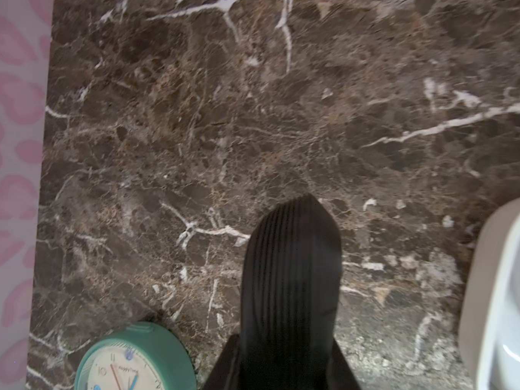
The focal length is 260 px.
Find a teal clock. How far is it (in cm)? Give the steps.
Location: (135, 377)
Edge pixels: (76, 376), (195, 376)
Apparent size = 195 - 76 = 119 px
Physical size: about 12.1 cm
Depth = focal length * physical size / apparent size = 260 * 12.1 / 119 = 26.4 cm
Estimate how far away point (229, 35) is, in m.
0.26
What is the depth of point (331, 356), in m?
0.07
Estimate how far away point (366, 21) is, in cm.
22.7
